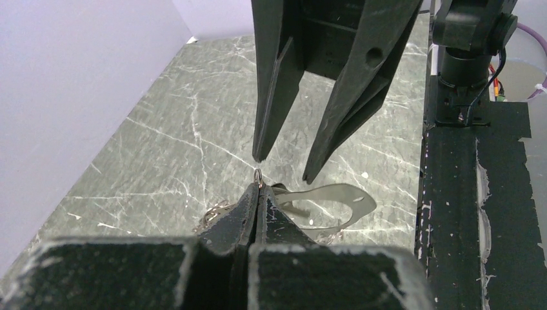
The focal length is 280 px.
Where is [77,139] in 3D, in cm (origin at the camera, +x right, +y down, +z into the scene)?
(-45.5, -4.0, 64.2)

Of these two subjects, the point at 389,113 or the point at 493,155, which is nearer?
the point at 493,155

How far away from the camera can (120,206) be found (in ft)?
1.787

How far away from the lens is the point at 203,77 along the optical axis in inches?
28.84

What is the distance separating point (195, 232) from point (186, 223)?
0.100 feet

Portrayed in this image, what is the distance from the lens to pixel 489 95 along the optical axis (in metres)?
0.422

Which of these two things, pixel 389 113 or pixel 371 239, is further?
pixel 389 113

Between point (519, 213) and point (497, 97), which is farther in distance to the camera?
point (497, 97)

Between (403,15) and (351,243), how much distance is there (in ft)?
0.997

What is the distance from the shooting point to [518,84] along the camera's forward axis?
414mm

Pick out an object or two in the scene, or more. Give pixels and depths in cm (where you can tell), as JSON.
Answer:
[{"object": "flat grey metal key", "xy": [342, 197], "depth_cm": 40.4}, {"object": "small wire keyring", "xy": [258, 175]}]

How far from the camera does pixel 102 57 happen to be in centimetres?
67.4

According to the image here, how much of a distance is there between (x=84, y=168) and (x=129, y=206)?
22.5 cm

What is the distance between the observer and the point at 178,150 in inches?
23.16

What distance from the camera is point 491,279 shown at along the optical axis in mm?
289

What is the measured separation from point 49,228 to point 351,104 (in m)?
0.684

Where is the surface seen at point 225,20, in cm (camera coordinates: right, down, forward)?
(-14.4, -41.2, 84.1)

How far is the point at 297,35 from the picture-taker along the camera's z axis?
16.2cm
